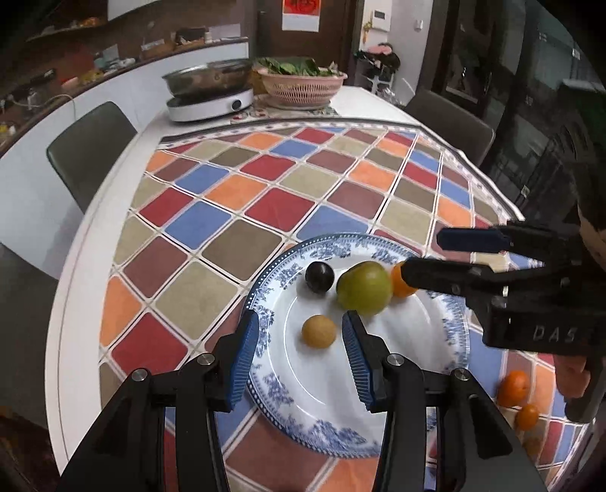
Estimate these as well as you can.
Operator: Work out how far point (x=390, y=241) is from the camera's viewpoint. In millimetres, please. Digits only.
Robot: 245
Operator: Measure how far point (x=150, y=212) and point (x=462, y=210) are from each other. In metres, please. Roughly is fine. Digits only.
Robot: 0.49
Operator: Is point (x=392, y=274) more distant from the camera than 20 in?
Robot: No.
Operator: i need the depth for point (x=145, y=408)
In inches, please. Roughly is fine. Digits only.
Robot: 2
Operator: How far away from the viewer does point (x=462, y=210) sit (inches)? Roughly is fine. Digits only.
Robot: 13
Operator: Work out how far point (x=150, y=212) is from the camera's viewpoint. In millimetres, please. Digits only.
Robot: 280
